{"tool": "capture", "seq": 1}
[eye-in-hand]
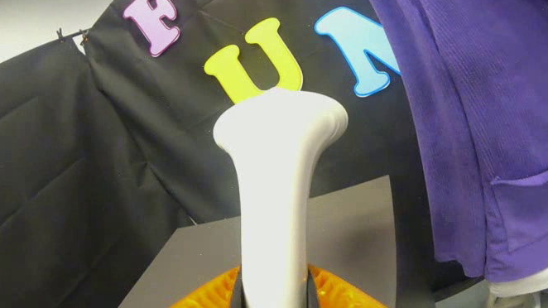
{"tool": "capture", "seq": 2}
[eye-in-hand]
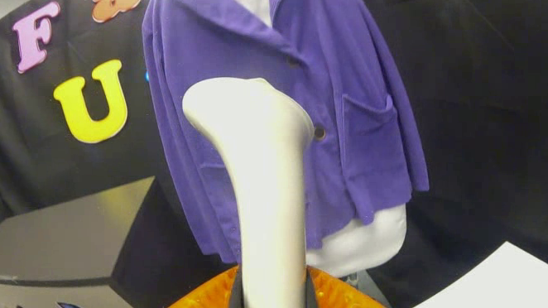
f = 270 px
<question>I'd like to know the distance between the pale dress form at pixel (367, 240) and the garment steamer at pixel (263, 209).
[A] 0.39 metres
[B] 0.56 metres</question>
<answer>[A]</answer>
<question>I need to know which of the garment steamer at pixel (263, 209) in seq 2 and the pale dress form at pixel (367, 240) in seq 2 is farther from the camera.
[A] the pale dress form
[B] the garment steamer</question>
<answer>[A]</answer>
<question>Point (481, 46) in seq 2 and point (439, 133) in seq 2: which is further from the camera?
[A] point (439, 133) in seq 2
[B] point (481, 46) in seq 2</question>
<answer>[A]</answer>
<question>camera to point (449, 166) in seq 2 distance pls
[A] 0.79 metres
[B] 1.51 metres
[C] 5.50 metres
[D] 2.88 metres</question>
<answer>[A]</answer>
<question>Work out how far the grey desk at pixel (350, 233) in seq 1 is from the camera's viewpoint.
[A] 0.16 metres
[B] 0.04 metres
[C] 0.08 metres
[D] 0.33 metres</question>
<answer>[D]</answer>
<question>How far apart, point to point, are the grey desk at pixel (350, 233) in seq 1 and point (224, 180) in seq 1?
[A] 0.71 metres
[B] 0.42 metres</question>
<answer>[A]</answer>
